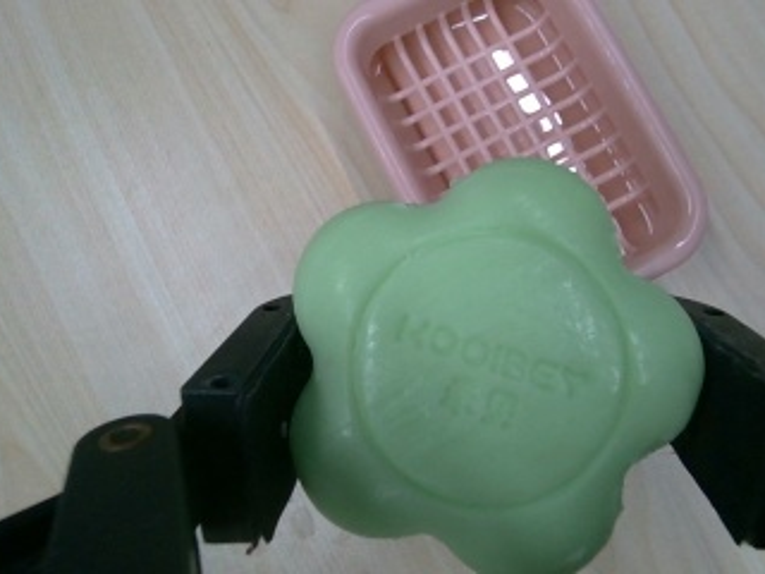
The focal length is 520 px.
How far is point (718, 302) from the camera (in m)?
0.189
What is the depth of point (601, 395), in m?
0.070
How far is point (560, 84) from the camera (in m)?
0.179
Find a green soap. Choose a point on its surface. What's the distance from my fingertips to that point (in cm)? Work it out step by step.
Where the fingertips would meet: pixel (472, 317), depth ≈ 11.2 cm
Green soap: pixel (508, 359), depth ≈ 7.0 cm
Ahead = object depth - fingertip depth = 7.0 - 11.2 = -4.2 cm
Right of the fingertips ≈ 0.1 cm
Down from the fingertips ≈ 0.3 cm
Total distance = √(ahead² + right² + down²) = √((-4.2)² + 0.1² + 0.3²) = 4.2 cm
